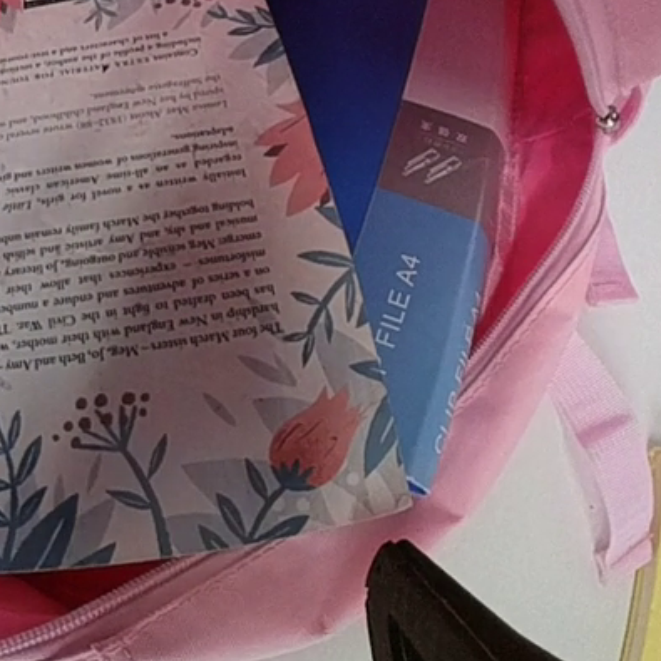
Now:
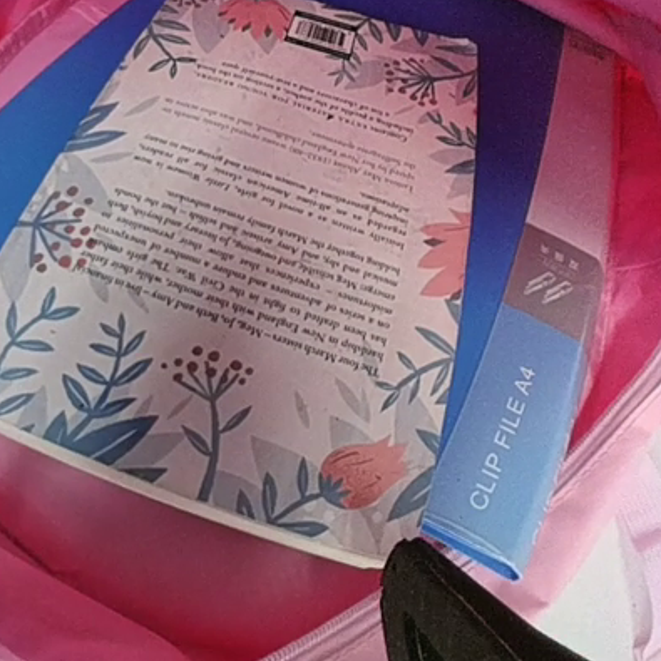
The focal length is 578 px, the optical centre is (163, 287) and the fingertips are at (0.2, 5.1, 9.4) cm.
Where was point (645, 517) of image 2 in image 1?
[588, 409]
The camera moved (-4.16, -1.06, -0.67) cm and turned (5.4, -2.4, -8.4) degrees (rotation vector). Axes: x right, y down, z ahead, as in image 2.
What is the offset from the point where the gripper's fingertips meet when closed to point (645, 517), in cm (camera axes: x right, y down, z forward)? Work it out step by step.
In image 1: (588, 409)
Lens distortion: too large to triangulate
Estimated depth ~ 18.4 cm
Right of the camera ~ 21.9 cm
Down from the camera ~ 10.5 cm
Offset = (right, down, depth) - fingertips = (21.9, 10.5, 18.4) - (0.2, 5.1, 9.4) = (21.7, 5.4, 9.0) cm
Would closing now pinch that exact spot? no
